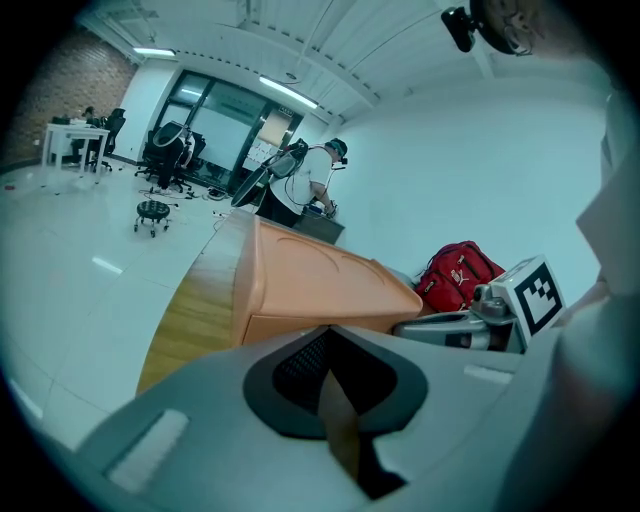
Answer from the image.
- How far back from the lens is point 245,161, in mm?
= 3015
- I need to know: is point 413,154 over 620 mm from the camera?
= Yes.
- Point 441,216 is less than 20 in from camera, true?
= No.
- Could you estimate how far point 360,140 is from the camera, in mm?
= 1878
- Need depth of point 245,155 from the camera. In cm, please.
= 295.8
